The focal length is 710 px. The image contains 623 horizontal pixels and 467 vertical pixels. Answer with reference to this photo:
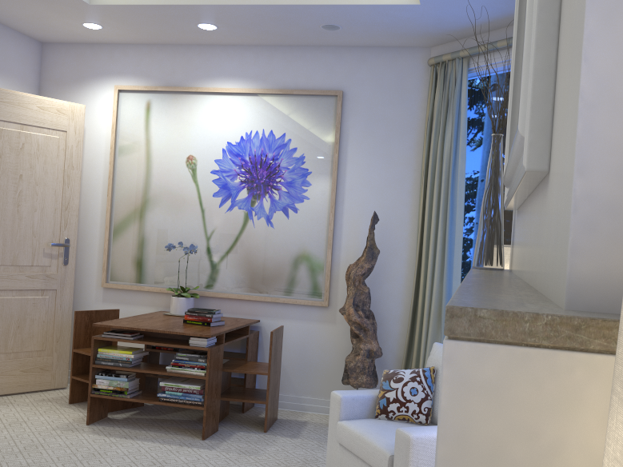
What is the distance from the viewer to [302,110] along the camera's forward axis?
16.0 feet

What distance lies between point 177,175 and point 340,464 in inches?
101

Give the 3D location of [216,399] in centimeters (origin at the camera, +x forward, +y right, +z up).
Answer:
(417, -56, -98)

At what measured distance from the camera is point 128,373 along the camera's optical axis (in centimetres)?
423

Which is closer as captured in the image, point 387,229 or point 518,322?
point 518,322

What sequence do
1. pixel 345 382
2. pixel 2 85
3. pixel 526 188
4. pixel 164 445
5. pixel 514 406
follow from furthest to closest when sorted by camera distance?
pixel 2 85
pixel 345 382
pixel 164 445
pixel 526 188
pixel 514 406

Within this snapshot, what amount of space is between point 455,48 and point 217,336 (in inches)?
91.8

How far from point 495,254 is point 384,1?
2537 mm

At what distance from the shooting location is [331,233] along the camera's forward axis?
15.7 ft

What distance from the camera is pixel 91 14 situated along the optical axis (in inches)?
179

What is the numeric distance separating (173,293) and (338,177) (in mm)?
1423

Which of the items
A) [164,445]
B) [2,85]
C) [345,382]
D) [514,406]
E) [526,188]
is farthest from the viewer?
[2,85]

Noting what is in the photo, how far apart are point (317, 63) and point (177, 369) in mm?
2242

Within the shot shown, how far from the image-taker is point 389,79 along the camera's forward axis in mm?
4740

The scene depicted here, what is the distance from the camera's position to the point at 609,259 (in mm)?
607

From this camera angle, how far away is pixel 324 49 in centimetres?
485

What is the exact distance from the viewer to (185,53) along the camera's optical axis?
5.10 metres

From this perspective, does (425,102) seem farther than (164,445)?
Yes

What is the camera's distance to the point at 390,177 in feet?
15.5

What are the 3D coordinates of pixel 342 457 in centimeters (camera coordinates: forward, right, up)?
(325, 14, -103)

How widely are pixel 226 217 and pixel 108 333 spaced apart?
3.93 ft

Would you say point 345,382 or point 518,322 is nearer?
point 518,322

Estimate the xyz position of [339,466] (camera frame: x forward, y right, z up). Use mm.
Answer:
(3272, 130, -1084)
